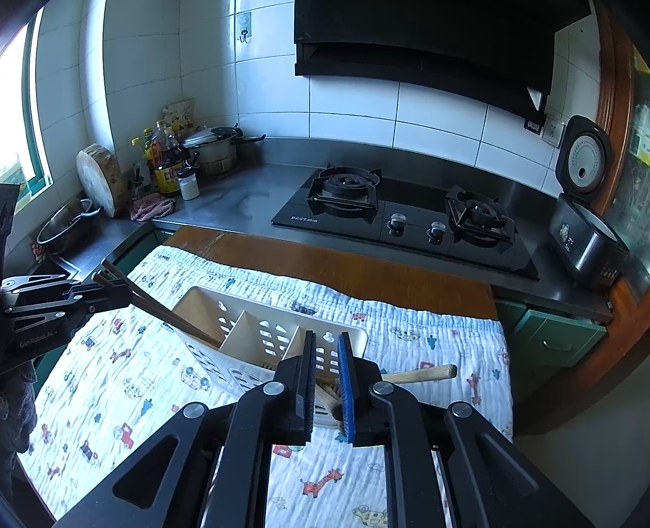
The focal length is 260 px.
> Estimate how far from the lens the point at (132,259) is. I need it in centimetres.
65.4 cm
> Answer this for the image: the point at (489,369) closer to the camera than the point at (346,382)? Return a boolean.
false
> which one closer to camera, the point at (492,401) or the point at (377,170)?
the point at (492,401)
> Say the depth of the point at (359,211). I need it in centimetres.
70.6 cm
